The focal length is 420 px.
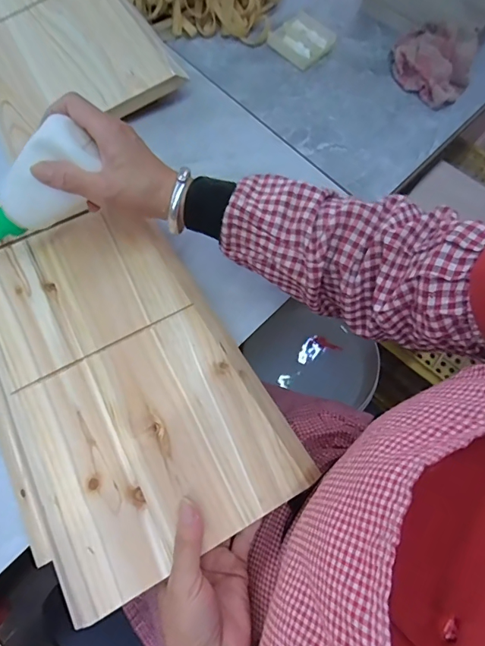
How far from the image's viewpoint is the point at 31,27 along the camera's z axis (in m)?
0.533

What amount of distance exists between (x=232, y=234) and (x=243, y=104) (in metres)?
0.276

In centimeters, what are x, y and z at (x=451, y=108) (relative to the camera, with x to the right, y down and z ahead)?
(28.3, -29.1, 57.6)

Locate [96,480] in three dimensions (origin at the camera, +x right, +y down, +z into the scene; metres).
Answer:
(-0.126, 0.136, 0.363)

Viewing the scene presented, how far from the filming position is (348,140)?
551mm

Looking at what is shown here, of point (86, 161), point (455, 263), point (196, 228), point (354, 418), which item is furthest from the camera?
point (354, 418)

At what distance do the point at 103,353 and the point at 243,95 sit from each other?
1.262 ft

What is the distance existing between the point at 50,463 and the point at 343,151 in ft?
1.597

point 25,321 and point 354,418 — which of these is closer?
point 25,321

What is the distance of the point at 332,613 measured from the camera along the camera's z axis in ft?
0.649

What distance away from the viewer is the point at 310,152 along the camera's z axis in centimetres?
53.6

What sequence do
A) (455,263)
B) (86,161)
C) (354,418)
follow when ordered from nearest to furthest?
(455,263)
(86,161)
(354,418)

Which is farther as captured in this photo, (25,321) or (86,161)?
(25,321)

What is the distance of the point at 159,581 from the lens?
339 mm

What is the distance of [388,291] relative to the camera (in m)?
0.330

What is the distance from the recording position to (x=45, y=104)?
0.504m

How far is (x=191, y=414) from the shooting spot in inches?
15.17

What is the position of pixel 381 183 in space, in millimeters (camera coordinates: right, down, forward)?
(173, -174, 528)

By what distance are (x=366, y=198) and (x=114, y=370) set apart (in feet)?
1.173

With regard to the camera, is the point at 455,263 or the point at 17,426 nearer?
the point at 455,263

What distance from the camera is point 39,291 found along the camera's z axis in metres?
0.416

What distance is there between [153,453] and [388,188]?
415mm

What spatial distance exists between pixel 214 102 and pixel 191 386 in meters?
0.382
